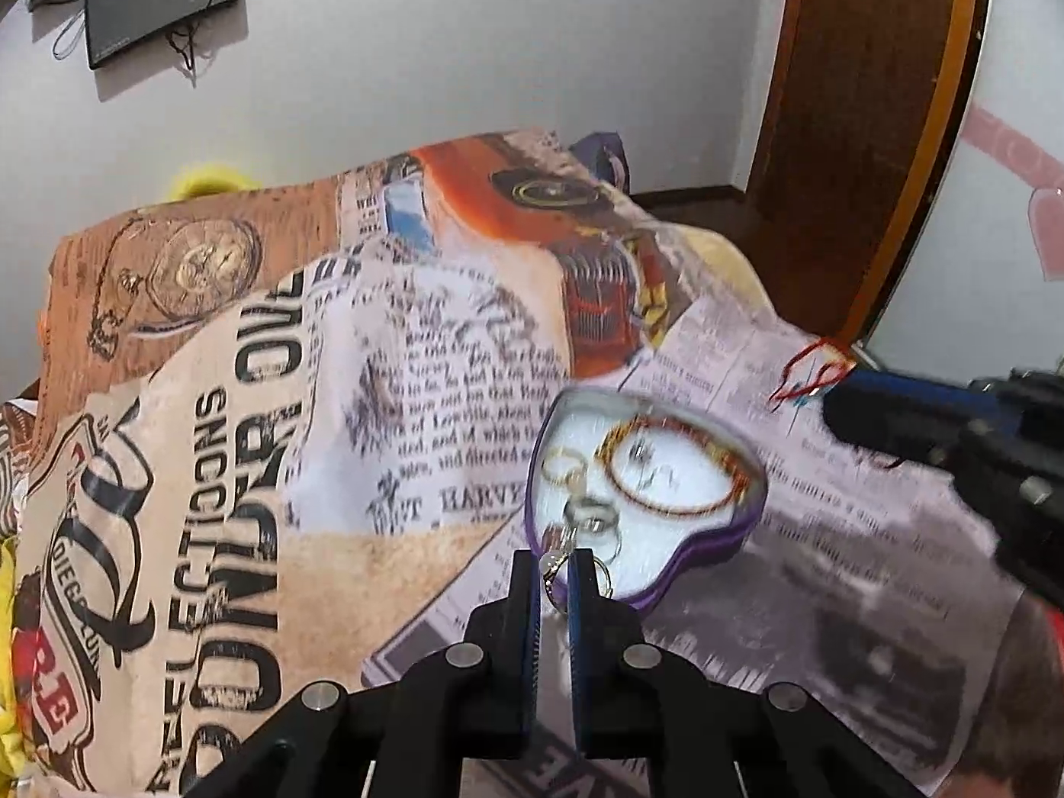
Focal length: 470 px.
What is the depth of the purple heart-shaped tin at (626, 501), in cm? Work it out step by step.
Real span ≈ 9.3 cm
Opposite edges: (525, 489), (760, 517)
Apparent span = √((760 - 525)² + (517 - 489)²) = 237 px
Depth = focal length × real span / apparent span = 470 × 9.3 / 237 = 18.4 cm
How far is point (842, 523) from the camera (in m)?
0.191
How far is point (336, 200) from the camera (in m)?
0.529
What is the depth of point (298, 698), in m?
0.062
